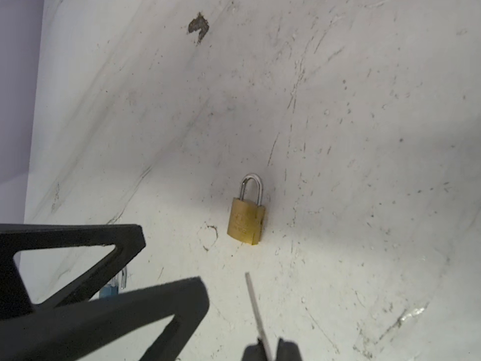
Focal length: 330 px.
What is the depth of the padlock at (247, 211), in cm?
21.0
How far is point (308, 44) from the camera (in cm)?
20.9
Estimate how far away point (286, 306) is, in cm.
20.1
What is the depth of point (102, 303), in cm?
11.1
